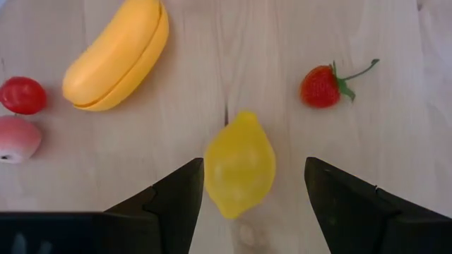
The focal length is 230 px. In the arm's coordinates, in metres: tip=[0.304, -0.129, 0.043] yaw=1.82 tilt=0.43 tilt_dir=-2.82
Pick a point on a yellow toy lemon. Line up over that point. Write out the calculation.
Yellow toy lemon: pixel (239, 164)
Where the gripper would land: (248, 167)
Error right in the picture ≈ -0.005 m
Error up in the picture ≈ 0.002 m
Picture right, in the arm's axes = (cos(yaw), sin(yaw)) = (cos(1.82), sin(1.82)) = (-0.247, 0.969)
Picture up, in the arm's axes = (-sin(yaw), cos(yaw)) = (-0.969, -0.247)
Move = error right × picture right + error up × picture up = -0.005 × (-0.247, 0.969) + 0.002 × (-0.969, -0.247) = (-0.001, -0.005) m
Goal = tip + move = (0.304, -0.129) + (-0.001, -0.005) = (0.303, -0.134) m
Distance to move = √((-0.001)² + (-0.005)²) = 0.005 m
Lined up before moving (within 0.02 m)? 0.005 < 0.02, so yes
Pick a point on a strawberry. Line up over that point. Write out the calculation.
Strawberry: pixel (321, 86)
Where the gripper would land: (248, 167)
Error right in the picture ≈ 0.047 m
Error up in the picture ≈ 0.048 m
Picture right, in the arm's axes = (cos(yaw), sin(yaw)) = (cos(1.82), sin(1.82)) = (-0.247, 0.969)
Picture up, in the arm's axes = (-sin(yaw), cos(yaw)) = (-0.969, -0.247)
Move = error right × picture right + error up × picture up = 0.047 × (-0.247, 0.969) + 0.048 × (-0.969, -0.247) = (-0.058, 0.034) m
Goal = tip + move = (0.304, -0.129) + (-0.058, 0.034) = (0.246, -0.095) m
Distance to move = √((-0.058)² + 0.034²) = 0.067 m
Lined up before moving (within 0.02 m)? 0.067 ≥ 0.02, so no
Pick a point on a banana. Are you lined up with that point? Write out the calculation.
Banana: pixel (116, 53)
Where the gripper would land: (248, 167)
Error right in the picture ≈ -0.075 m
Error up in the picture ≈ 0.066 m
Picture right, in the arm's axes = (cos(yaw), sin(yaw)) = (cos(1.82), sin(1.82)) = (-0.247, 0.969)
Picture up, in the arm's axes = (-sin(yaw), cos(yaw)) = (-0.969, -0.247)
Move = error right × picture right + error up × picture up = -0.075 × (-0.247, 0.969) + 0.066 × (-0.969, -0.247) = (-0.045, -0.089) m
Goal = tip + move = (0.304, -0.129) + (-0.045, -0.089) = (0.259, -0.218) m
Distance to move = √((-0.045)² + (-0.089)²) = 0.100 m
Lined up (within 0.02 m)? 0.100 ≥ 0.02, so no
